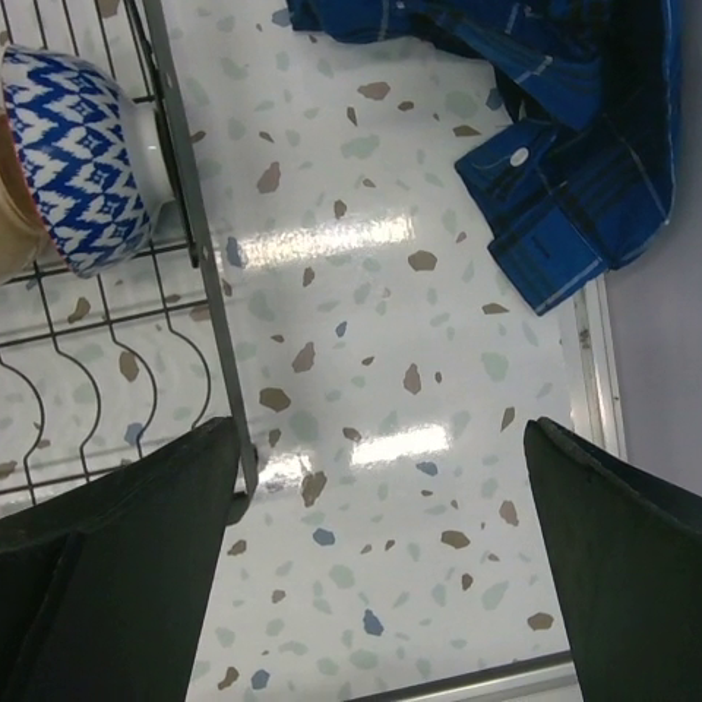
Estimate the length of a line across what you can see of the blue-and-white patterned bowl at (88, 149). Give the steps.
True size ≈ 6.6 cm
Edges: (22, 168), (157, 133)
Size in the image = √((157 - 22)² + (168 - 133)²) = 139 px
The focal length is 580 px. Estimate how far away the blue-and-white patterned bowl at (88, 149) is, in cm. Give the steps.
Distance from the camera = focal length × true size / size in the image = 580 × 6.6 / 139 = 27.5 cm
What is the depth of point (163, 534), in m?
0.100
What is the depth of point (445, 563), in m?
0.409
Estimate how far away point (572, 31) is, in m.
0.263
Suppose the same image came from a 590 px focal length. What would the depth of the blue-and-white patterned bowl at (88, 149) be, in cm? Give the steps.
Distance from the camera = focal length × true size / size in the image = 590 × 6.6 / 139 = 28.0 cm
